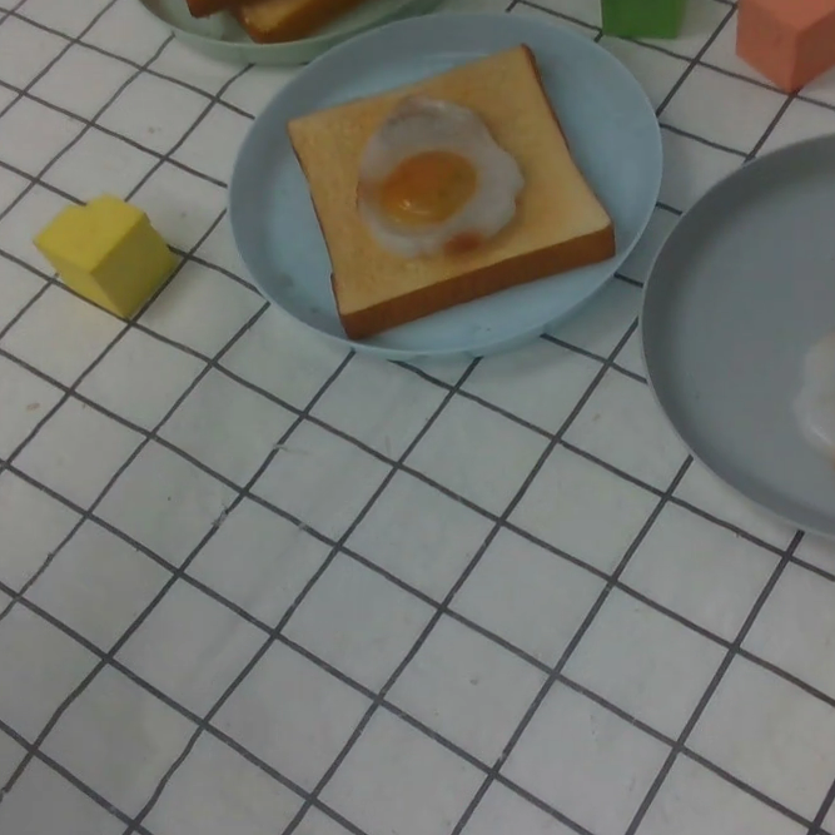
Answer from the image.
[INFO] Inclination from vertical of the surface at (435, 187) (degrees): 88°
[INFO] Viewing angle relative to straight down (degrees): 32°
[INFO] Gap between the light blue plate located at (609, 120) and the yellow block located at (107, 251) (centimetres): 2.9 cm
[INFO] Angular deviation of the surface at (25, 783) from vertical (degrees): 90°
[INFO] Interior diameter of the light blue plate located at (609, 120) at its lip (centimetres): 17.4 cm
